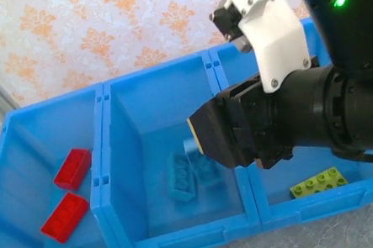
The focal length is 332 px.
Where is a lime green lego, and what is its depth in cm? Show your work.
Pixel: (318, 182)
Opposite edges: (289, 191), (342, 174)
Size in pixels = √((342 - 289)² + (191 - 174)²) = 56 px
Physical size ≈ 6.6 cm
Distance from the camera = focal length × physical size / size in pixels = 332 × 6.6 / 56 = 39.1 cm
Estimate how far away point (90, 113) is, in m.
0.486
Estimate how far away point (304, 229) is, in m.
0.388
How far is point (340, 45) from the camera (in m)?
0.158
